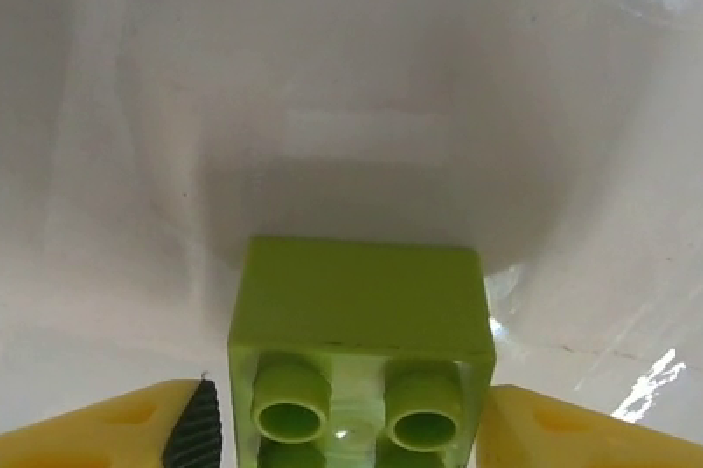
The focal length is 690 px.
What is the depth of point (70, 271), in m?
0.10
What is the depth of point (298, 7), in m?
0.07
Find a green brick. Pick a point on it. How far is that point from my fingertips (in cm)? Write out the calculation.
Where the fingertips would meet: at (347, 413), depth ≈ 9.4 cm
Green brick: at (362, 358), depth ≈ 8.0 cm
Forward = object depth − fingertip depth = 8.0 − 9.4 = -1.4 cm
Right of the fingertips ≈ 0.2 cm
Down from the fingertips ≈ -1.1 cm
Straight-line distance = √(forward² + right² + down²) = √((-1.4)² + 0.2² + (-1.1)²) = 1.8 cm
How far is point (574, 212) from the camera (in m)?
0.09
